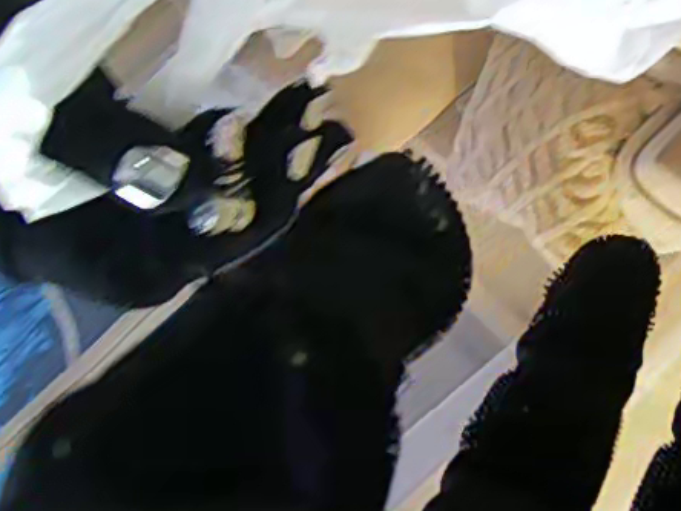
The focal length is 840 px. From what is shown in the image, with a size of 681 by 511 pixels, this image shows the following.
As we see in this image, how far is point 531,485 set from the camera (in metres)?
0.113

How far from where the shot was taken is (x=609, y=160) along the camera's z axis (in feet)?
1.903

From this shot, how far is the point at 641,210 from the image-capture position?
1.789 ft

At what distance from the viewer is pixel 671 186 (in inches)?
21.31

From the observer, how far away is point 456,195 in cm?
63.9

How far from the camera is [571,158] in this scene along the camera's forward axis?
0.598 m

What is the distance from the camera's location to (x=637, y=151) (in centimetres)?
57.1
